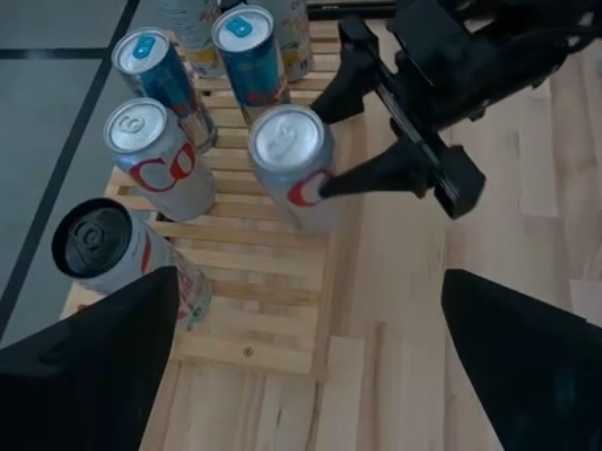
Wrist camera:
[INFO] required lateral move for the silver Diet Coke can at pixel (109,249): Left
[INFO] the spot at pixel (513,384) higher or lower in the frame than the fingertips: Lower
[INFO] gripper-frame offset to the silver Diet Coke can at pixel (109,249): 12 centimeters left, then 5 centimeters down, then 14 centimeters forward
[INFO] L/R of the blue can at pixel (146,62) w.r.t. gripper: Left
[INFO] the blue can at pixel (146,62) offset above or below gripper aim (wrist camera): 6 centimeters up
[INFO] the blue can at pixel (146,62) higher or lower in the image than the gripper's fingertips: Higher
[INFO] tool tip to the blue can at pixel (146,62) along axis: 28 centimeters
